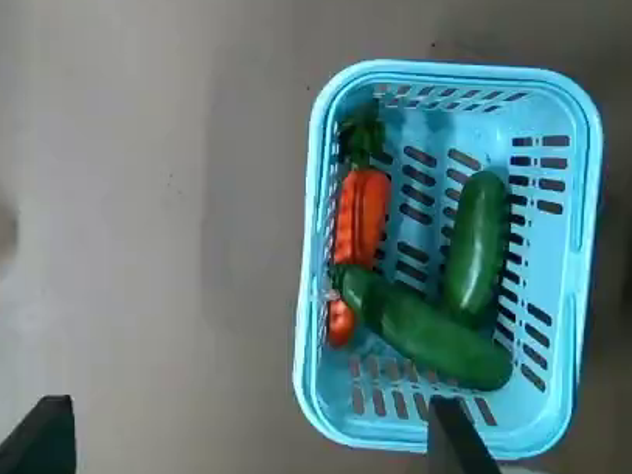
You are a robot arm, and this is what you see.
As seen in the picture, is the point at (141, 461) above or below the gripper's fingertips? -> below
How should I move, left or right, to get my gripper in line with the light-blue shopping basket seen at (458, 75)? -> right
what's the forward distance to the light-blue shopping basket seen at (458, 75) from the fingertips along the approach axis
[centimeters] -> 27.2 centimetres
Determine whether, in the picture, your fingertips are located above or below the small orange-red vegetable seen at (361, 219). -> below
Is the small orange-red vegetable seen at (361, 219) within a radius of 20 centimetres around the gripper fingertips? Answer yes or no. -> no
